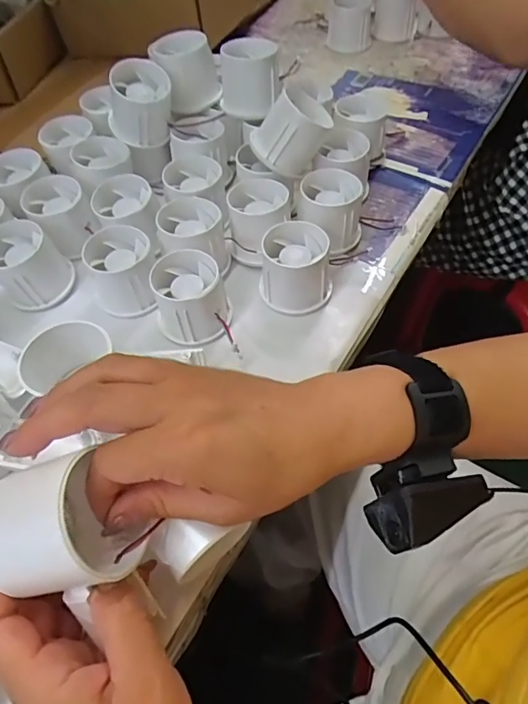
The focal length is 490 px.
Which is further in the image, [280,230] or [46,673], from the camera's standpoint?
[280,230]

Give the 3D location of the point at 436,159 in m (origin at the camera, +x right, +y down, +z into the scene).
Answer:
(0.174, -0.196, 0.494)

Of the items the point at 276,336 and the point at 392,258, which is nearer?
the point at 276,336

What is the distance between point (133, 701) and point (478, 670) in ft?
0.677

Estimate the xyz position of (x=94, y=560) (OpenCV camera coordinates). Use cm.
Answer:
(-8.1, 9.9, 23.6)

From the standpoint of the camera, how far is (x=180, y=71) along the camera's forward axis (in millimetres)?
432

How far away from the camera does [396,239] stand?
430 millimetres

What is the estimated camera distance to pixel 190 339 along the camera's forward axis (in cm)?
37.4

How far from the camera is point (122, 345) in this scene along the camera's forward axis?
0.394m

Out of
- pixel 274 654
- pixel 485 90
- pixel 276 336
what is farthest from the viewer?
pixel 274 654

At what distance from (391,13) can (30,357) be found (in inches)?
24.63

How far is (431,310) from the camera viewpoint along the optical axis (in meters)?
0.945

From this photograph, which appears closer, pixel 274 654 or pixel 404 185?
pixel 404 185

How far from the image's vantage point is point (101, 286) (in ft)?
1.322

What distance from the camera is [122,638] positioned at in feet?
0.698

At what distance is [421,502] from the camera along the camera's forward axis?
24.6 centimetres

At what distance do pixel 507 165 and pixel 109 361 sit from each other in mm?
639

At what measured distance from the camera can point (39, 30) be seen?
2.030 ft

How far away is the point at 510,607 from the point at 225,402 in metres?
0.246

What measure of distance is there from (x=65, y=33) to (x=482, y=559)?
2.437ft

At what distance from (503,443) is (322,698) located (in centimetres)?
58.4

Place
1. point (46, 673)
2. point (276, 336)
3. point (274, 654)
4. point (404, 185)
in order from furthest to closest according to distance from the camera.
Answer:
point (274, 654)
point (404, 185)
point (276, 336)
point (46, 673)

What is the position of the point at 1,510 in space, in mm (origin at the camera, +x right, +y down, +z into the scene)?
(-118, 71, 222)
